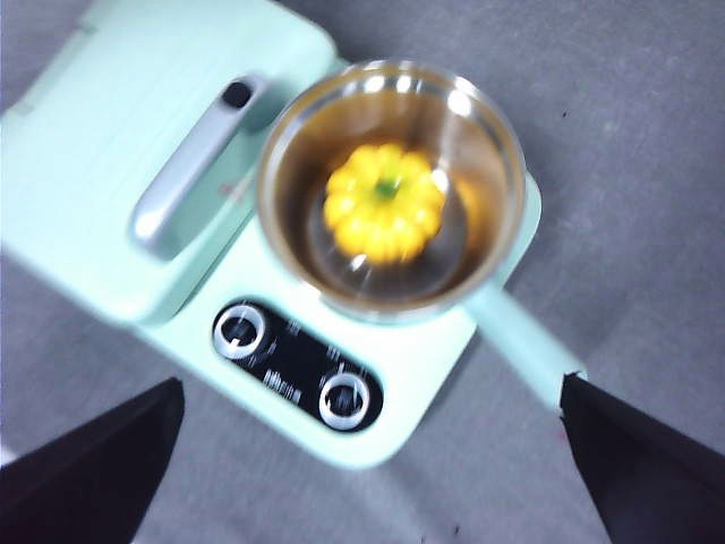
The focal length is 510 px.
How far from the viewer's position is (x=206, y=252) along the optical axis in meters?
0.353

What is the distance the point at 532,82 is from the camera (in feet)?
1.479

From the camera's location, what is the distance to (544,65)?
0.453 m

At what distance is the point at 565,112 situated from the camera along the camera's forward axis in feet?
1.462

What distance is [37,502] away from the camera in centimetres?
7.7

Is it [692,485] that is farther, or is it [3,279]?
[3,279]

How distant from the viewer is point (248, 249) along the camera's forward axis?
373mm

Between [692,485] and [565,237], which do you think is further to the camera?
[565,237]

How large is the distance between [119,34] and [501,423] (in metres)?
0.406

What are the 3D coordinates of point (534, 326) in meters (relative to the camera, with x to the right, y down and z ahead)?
(0.095, 0.033, 0.299)

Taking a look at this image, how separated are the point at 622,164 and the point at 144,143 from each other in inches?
14.89

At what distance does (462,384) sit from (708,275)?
220 mm

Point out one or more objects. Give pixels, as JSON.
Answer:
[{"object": "steamer", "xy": [442, 294]}]

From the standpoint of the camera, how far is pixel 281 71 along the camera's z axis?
354 millimetres

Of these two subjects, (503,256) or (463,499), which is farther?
(463,499)

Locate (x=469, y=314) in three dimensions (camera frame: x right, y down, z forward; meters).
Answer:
(0.059, 0.027, 0.309)

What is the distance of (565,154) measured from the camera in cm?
43.9

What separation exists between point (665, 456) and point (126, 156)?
14.15 inches
